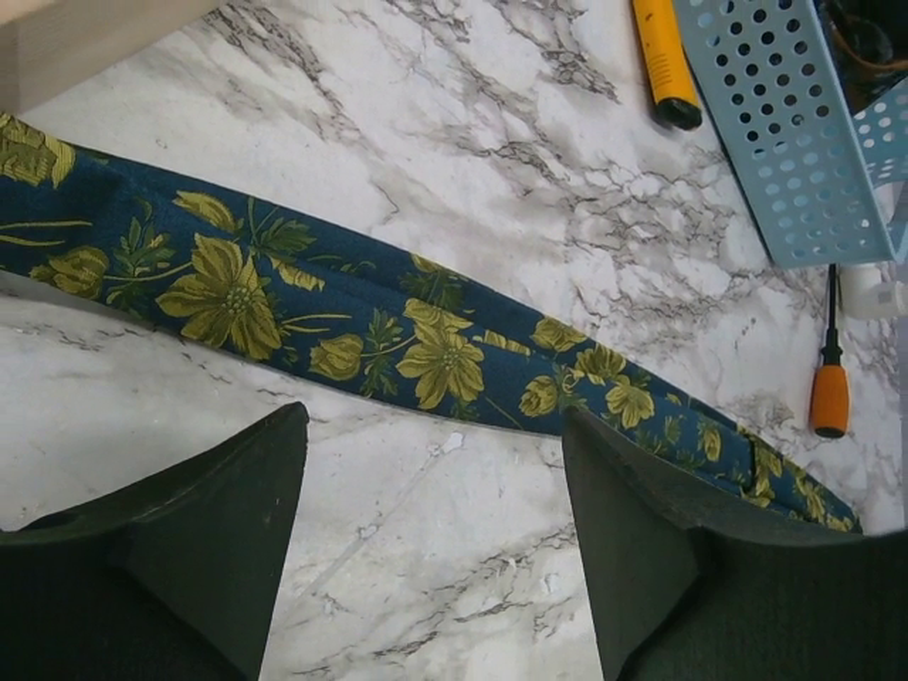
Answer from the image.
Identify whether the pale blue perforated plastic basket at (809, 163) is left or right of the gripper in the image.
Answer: right
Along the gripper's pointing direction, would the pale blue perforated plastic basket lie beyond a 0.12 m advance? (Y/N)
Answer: Y
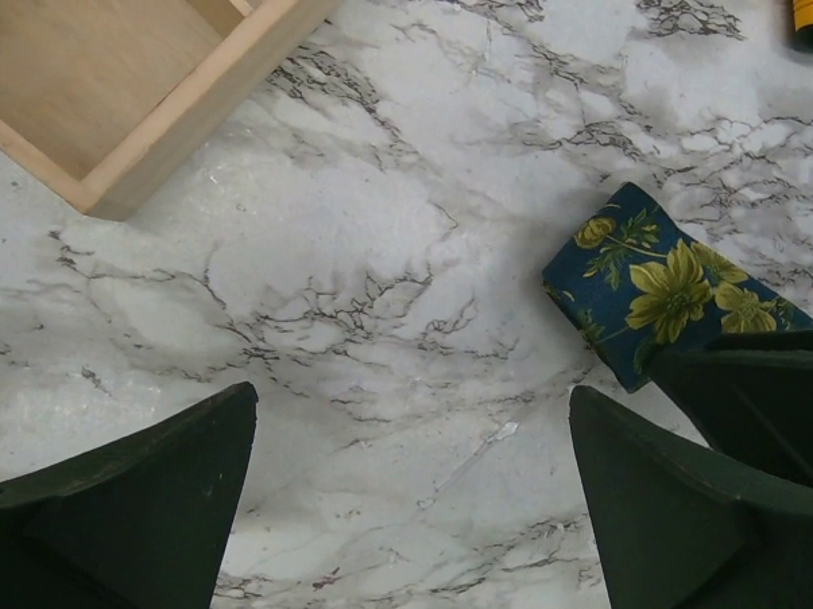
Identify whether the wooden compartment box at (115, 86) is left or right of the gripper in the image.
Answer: left
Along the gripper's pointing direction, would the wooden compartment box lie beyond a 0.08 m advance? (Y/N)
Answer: Y
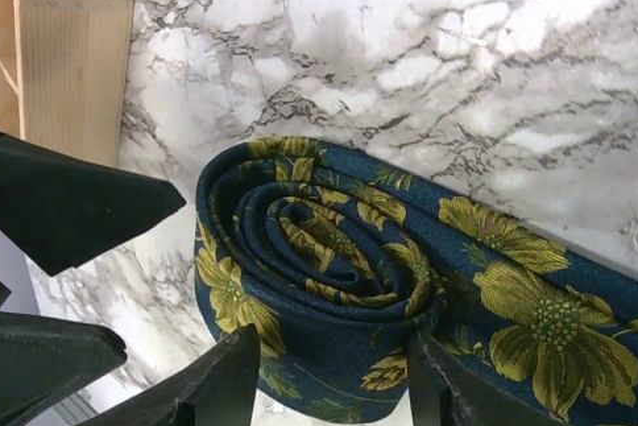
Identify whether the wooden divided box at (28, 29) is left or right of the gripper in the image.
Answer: left
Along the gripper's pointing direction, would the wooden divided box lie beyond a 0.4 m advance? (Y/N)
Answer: N
